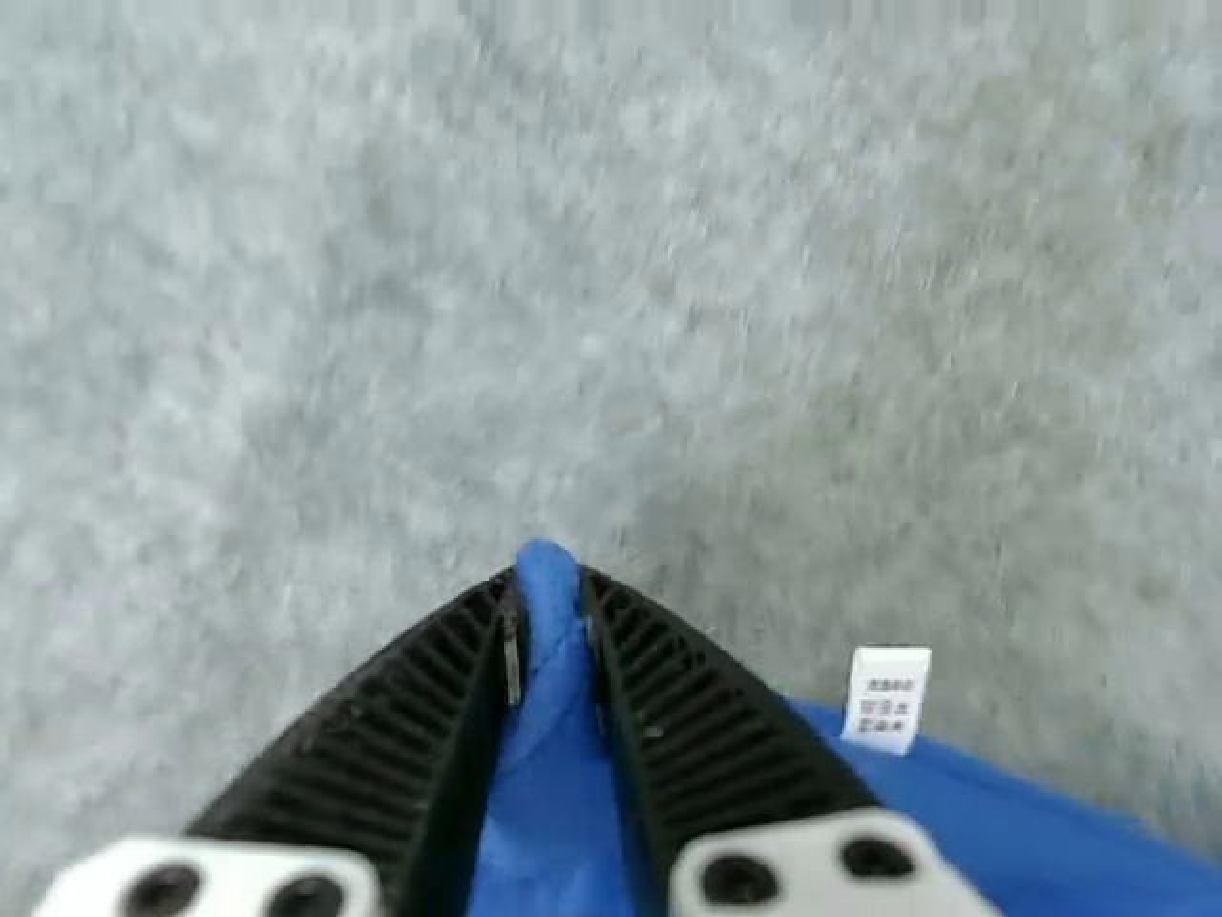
> I need to know which of the small white tag and the blue shirt is farther from the camera.
small white tag
> To grasp the small white tag, what opening width is needed, in inches? Digits only.
0.6
